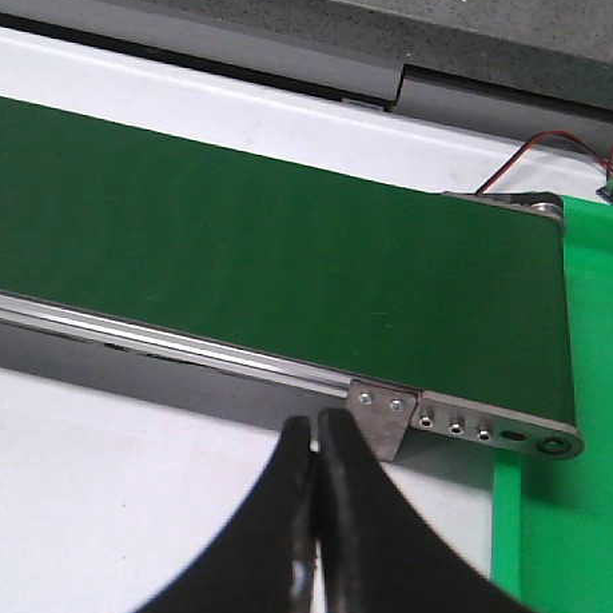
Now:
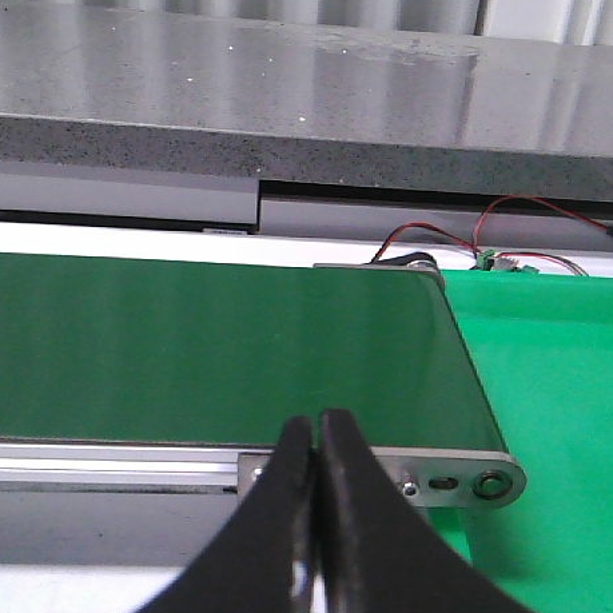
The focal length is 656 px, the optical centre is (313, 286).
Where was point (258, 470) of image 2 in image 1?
[365, 395]
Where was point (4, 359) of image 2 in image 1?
[175, 253]
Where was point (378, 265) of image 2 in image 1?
[505, 201]
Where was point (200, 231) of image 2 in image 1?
[339, 101]
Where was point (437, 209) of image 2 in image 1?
[582, 115]
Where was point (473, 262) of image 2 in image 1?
[603, 181]
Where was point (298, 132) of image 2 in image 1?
[457, 21]
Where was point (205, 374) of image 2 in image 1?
[332, 297]
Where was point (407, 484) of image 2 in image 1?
[483, 431]
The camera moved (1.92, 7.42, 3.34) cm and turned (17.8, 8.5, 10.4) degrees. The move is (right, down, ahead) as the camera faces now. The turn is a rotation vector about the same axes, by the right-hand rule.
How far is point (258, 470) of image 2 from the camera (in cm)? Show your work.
In image 1: (365, 395)
Lens distortion: small
With the camera's turn undone = (365, 395) rotated by (-17.8, -8.5, -10.4) degrees = (308, 618)
Disparity in y = 618 - 470 = 148 px
Pixels from centre = 618 - 286 = 332 px
Depth = (focal length * move down - pixels from centre * move ahead) / disparity = (656 * 7.42 - 332 * 3.34) / 148 = (4867.52 - 1108.88) / 148 = 3758.64 / 148 = 25.4 cm
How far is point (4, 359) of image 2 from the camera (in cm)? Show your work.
In image 1: (175, 253)
Lens distortion: small
With the camera's turn undone = (175, 253) rotated by (-17.8, -8.5, -10.4) degrees = (77, 501)
Disparity in y = 501 - 359 = 142 px
Pixels from centre = 501 - 286 = 215 px
Depth = (focal length * move down - pixels from centre * move ahead) / disparity = (656 * 7.42 - 215 * 3.34) / 142 = (4867.52 - 718.1) / 142 = 4149.42 / 142 = 29.2 cm
